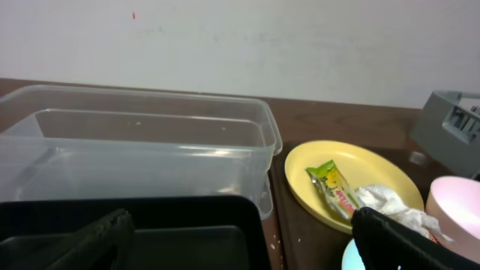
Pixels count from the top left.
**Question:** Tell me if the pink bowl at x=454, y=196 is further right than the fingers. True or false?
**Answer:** True

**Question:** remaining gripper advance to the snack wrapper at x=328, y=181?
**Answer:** I'd say 203 mm.

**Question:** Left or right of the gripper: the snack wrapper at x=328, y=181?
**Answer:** My answer: right.

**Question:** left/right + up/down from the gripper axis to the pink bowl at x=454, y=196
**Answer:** To center the pink bowl at x=454, y=196 on the tool axis, the gripper moves 284 mm right and 143 mm down.

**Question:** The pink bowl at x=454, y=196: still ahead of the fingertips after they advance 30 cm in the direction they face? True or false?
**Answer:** False

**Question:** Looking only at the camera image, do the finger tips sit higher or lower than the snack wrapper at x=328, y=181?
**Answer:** In the camera image, the finger tips appear lower than the snack wrapper at x=328, y=181.

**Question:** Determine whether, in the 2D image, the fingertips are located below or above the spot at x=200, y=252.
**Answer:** In the 2D image, the fingertips are above the spot at x=200, y=252.

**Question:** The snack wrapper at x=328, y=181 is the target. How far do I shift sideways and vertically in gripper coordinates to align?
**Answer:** The gripper should go 120 mm right and 132 mm down.

